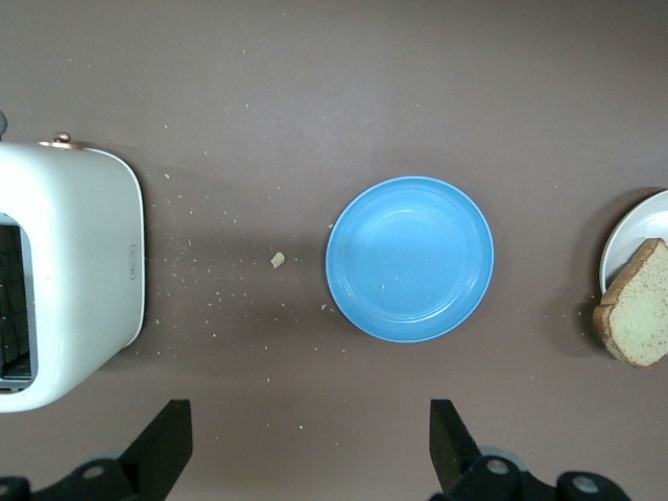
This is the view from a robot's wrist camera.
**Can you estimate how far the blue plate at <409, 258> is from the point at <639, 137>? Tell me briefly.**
approx 312 mm

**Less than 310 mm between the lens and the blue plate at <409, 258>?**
No

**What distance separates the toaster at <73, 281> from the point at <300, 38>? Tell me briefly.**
approx 331 mm

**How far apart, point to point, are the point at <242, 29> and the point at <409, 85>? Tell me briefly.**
Best guess: 192 mm.

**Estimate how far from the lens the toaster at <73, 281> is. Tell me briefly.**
Its depth is about 328 mm.

